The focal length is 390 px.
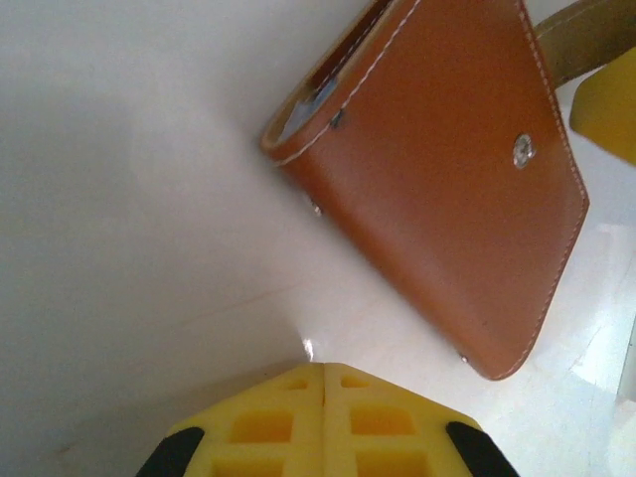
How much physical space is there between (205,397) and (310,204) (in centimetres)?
4.7

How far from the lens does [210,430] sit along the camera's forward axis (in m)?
0.062

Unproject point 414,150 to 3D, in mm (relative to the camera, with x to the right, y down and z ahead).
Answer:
(21, -19, 83)

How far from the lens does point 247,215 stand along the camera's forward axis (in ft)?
0.261

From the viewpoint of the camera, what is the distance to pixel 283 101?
79 millimetres

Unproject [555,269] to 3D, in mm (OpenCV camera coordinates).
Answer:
(79, 11, 129)

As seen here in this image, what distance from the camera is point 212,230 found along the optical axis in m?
0.076

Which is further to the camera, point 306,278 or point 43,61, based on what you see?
point 306,278

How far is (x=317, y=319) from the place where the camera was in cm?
9.5

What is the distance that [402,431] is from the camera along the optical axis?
0.070 m

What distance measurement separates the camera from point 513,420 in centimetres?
16.5

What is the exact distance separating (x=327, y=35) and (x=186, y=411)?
8.4 centimetres

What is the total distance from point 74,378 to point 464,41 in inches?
4.09

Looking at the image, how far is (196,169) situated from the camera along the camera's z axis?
7.2 centimetres

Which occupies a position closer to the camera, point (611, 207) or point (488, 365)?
point (488, 365)

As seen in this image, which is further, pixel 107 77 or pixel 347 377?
pixel 347 377

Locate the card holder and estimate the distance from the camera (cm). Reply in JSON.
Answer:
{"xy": [437, 169], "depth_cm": 8.8}

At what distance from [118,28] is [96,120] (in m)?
0.015
